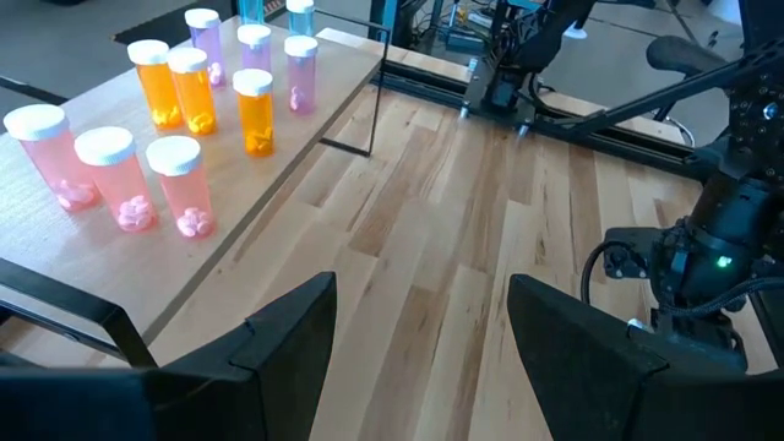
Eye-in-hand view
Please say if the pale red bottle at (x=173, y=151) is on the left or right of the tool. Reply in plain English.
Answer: To center on the pale red bottle at (x=173, y=151), the arm must translate left.
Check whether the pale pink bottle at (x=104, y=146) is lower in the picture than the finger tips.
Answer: No.
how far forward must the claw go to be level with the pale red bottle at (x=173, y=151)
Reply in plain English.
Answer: The forward offset of the pale red bottle at (x=173, y=151) from the gripper's fingertips along the gripper's axis is 11 centimeters.
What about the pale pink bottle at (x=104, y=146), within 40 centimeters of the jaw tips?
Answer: yes
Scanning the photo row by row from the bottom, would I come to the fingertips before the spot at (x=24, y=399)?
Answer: No.
